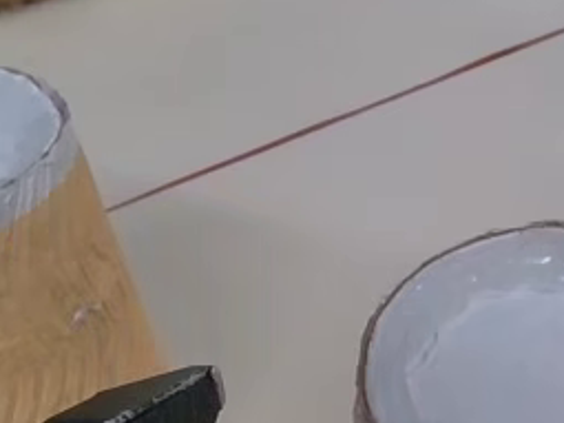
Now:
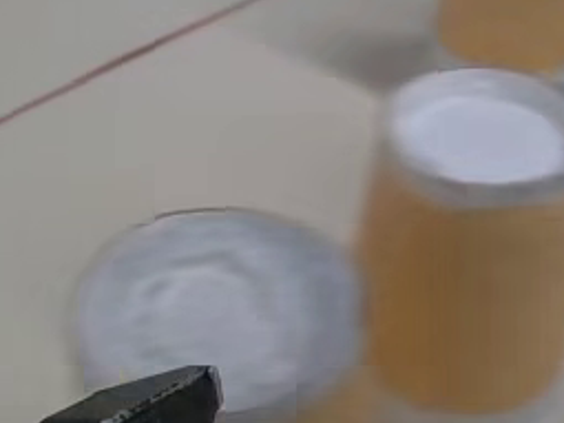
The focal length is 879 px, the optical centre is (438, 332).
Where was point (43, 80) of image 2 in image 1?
[402, 76]
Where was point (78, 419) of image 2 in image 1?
on the gripper
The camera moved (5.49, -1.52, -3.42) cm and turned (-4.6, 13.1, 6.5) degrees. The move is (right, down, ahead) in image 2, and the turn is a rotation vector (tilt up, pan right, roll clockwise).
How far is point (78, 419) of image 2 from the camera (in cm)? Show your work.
Match in image 1: it moves with the camera, so can't triangulate
Depth ~ 7.6 cm
